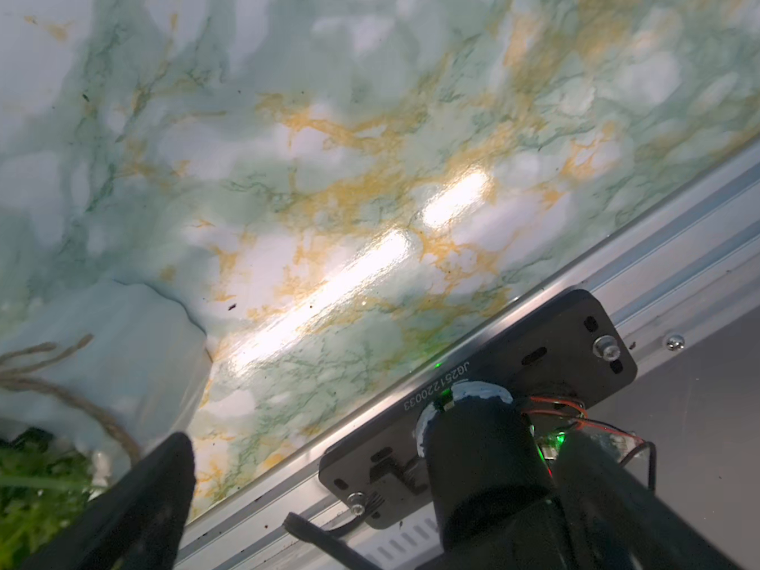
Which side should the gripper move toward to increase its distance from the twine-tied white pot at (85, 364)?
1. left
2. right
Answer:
2.
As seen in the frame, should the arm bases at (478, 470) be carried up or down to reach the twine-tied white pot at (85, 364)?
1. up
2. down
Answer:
1.
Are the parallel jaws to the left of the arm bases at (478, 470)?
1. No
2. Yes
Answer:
2.
